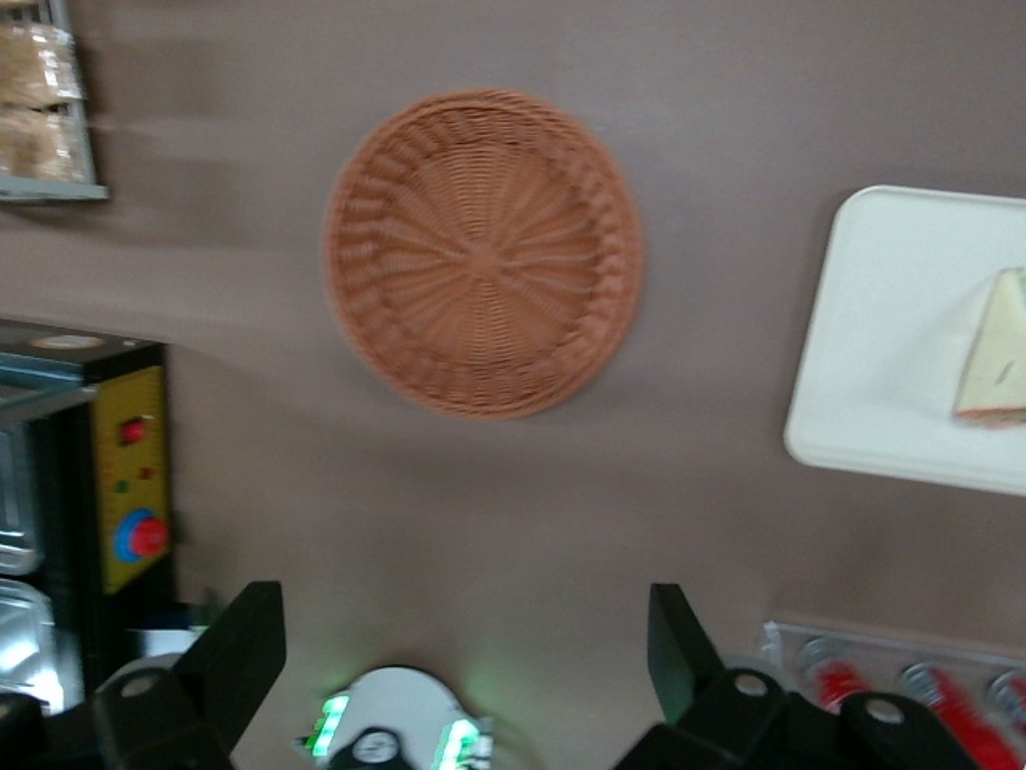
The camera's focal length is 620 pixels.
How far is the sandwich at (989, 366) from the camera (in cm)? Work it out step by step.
Actual size ≈ 12.2 cm
Edges: (989, 294), (989, 422)
Size in pixels = 422 - 294 = 128 px
Depth = focal length × actual size / size in pixels = 620 × 12.2 / 128 = 59.1 cm
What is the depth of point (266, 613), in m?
0.139
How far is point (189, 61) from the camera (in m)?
0.604
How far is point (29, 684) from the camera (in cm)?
66.8
